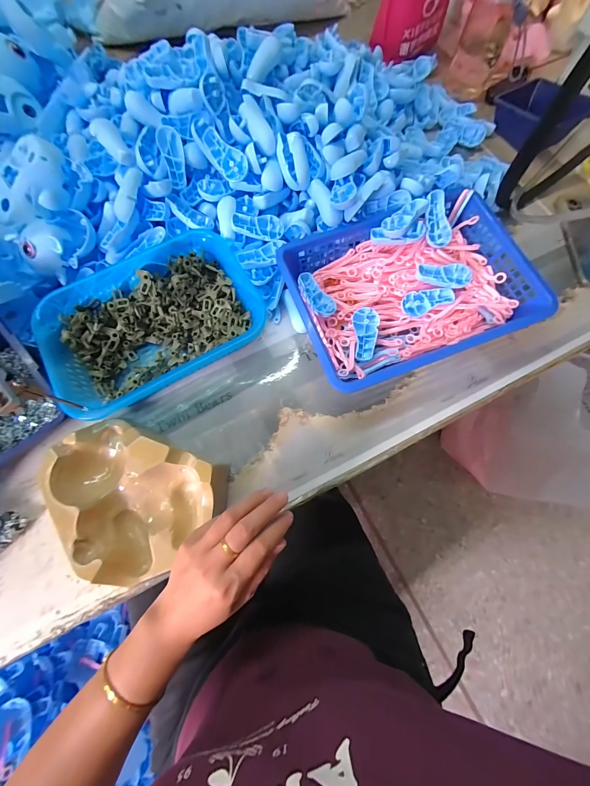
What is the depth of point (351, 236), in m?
0.367
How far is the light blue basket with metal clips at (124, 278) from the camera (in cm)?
38.9
